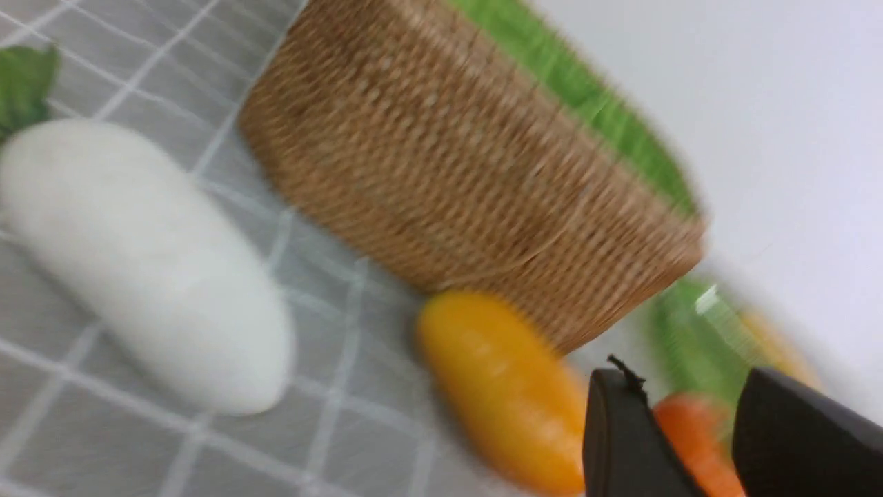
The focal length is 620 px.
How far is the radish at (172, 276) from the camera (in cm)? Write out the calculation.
True size: about 14.0 cm
Endpoints: (24, 130), (286, 389)
Size in the image = sqrt((286 - 24)^2 + (389 - 130)^2) = 368 px
Distance = focal length * true size / size in the image = 620 * 14.0 / 368 = 23.6 cm
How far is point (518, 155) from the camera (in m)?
0.30
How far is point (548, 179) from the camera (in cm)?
31.0
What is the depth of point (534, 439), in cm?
27.9
